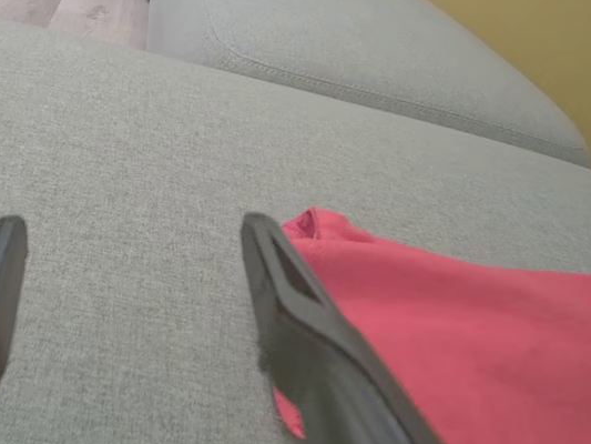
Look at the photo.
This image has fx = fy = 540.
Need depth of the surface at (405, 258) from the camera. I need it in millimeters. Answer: Roughly 254 mm from the viewpoint.
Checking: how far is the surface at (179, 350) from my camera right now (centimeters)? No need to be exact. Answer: 21 cm or so.
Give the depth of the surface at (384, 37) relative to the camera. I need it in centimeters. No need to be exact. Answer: Maybe 77 cm.
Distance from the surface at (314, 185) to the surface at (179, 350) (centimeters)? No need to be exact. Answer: Roughly 15 cm.
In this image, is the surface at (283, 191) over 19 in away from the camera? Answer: No.
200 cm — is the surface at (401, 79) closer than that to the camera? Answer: Yes.
